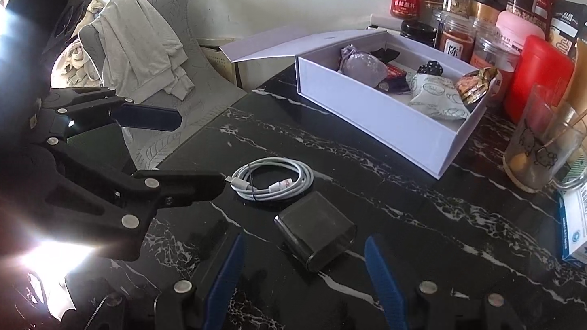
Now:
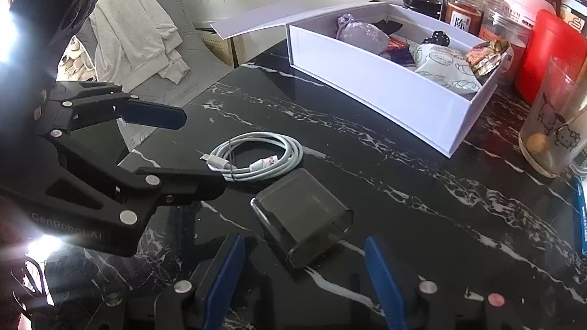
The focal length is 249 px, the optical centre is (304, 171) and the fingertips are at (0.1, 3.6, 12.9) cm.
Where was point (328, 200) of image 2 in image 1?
[338, 217]
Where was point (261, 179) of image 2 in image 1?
[279, 199]
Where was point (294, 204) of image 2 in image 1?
[310, 220]
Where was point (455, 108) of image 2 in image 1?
[443, 138]
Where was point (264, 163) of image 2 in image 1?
[281, 185]
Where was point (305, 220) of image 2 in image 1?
[319, 233]
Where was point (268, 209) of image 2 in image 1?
[288, 225]
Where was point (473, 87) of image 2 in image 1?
[462, 115]
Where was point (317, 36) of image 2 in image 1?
[323, 69]
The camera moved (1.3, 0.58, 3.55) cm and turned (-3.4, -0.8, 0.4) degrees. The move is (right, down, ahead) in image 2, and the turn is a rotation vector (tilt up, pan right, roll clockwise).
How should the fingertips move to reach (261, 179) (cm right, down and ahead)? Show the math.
Match in image 1: (279, 199)
Lens distortion: small
With the camera's turn undone = (279, 199) rotated by (3.4, 0.8, -0.4) degrees = (283, 184)
Shift in x = 283 - 261 = 22 px
Pixels from centre = 283 - 304 = -21 px
Depth = (focal length * move right - pixels from centre * move ahead) / shift = (249 * 1.3 - (-21) * 3.55) / 22 = (323.7 - (-74.55)) / 22 = 398.25 / 22 = 18.1 cm
Right of the camera = (x - centre x) * depth / focal length = (261 - 304) * 18.1 / 249 = -3.1 cm
Down from the camera = (y - centre y) * depth / focal length = (179 - 171) * 18.1 / 249 = 0.6 cm
From the fingertips = (right, down, depth) - fingertips = (-3.1, 0.6, 18.1) - (0.1, 3.6, 12.9) = (-3.2, -3.0, 5.2) cm
Between the fingers? no
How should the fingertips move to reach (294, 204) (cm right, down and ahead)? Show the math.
Match in image 1: (310, 220)
Lens distortion: small
With the camera's turn undone = (310, 220) rotated by (3.4, 0.8, -0.4) degrees = (314, 205)
Shift in x = 314 - 294 = 20 px
Pixels from centre = 314 - 304 = 10 px
Depth = (focal length * move right - pixels from centre * move ahead) / shift = (249 * 1.3 - 10 * 3.55) / 20 = (323.7 - 35.5) / 20 = 288.2 / 20 = 14.4 cm
Right of the camera = (x - centre x) * depth / focal length = (294 - 304) * 14.4 / 249 = -0.6 cm
Down from the camera = (y - centre y) * depth / focal length = (204 - 171) * 14.4 / 249 = 1.9 cm
From the fingertips = (right, down, depth) - fingertips = (-0.6, 1.9, 14.4) - (0.1, 3.6, 12.9) = (-0.7, -1.7, 1.5) cm
Between the fingers? no
